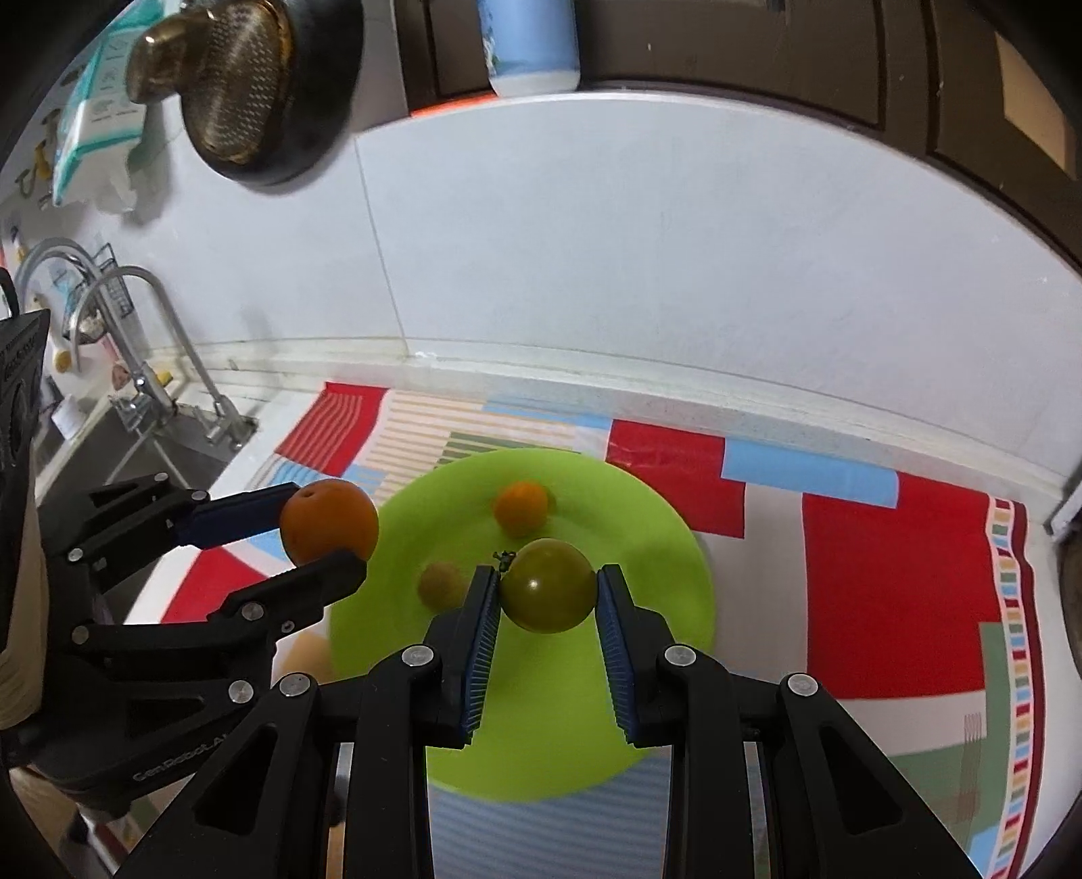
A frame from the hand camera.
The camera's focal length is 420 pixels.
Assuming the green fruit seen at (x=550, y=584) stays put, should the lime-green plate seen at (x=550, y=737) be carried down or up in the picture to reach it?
Up

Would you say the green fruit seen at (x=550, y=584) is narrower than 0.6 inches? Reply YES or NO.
NO

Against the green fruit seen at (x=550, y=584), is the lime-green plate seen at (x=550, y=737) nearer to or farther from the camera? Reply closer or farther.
Farther

